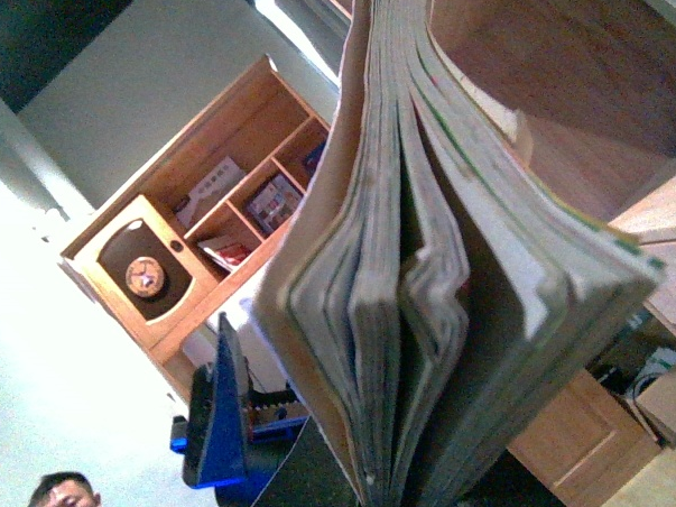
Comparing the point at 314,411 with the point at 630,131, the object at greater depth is the point at 630,131.
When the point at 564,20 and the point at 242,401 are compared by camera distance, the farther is the point at 564,20.
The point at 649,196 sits 54.9 cm from the camera.
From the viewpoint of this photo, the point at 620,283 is 5.4 cm away.
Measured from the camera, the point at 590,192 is 60.4 cm away.
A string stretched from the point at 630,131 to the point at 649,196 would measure 10.2 cm.
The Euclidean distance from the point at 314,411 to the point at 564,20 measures 71.0 cm.
